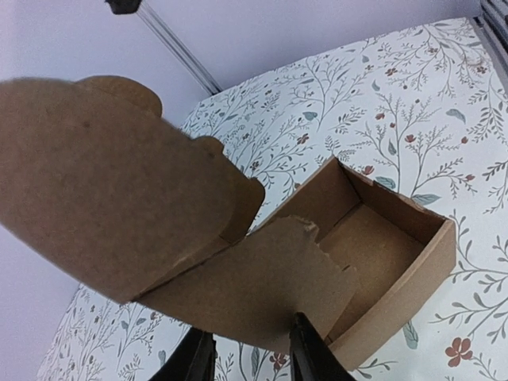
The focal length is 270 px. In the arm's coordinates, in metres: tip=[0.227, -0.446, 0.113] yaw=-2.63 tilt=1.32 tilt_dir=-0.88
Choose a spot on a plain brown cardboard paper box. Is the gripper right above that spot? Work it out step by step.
Plain brown cardboard paper box: pixel (78, 144)
Where the gripper would land: (341, 360)
Gap right in the picture ≈ 0.023 m (measured in the arm's xy plane; from this camera angle, the point appears left of the landing spot)
Gap up in the picture ≈ -0.002 m
Picture right, in the arm's axes = (cos(yaw), sin(yaw)) = (cos(-2.63), sin(-2.63)) = (-0.872, -0.490)
Picture up, in the arm's axes = (-sin(yaw), cos(yaw)) = (0.490, -0.872)
Move = gap right × picture right + gap up × picture up = 0.023 × (-0.872, -0.490) + (-0.002) × (0.490, -0.872) = (-0.021, -0.010) m
New position = tip + move = (0.227, -0.446) + (-0.021, -0.010) = (0.206, -0.456) m
Distance to move = √((-0.021)² + (-0.010)²) = 0.023 m
Lined up (within 0.02 m)? 0.023 ≥ 0.02, so no
